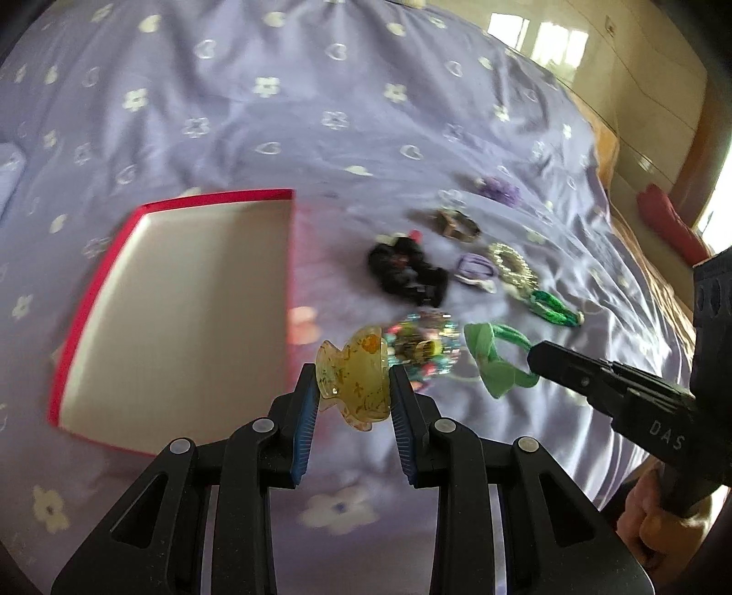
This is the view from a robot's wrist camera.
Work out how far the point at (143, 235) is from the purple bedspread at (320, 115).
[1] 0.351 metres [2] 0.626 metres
1
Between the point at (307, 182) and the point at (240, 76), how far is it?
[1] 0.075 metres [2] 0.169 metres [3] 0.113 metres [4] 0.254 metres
4
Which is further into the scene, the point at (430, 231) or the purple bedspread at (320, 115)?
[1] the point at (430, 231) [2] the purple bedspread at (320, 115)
2
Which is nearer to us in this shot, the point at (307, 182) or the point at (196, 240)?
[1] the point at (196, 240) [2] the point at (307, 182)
1
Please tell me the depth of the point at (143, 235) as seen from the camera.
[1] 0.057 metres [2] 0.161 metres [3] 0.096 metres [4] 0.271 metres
4
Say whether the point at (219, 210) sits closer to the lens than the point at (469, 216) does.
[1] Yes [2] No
1
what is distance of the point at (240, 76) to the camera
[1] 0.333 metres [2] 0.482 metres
1
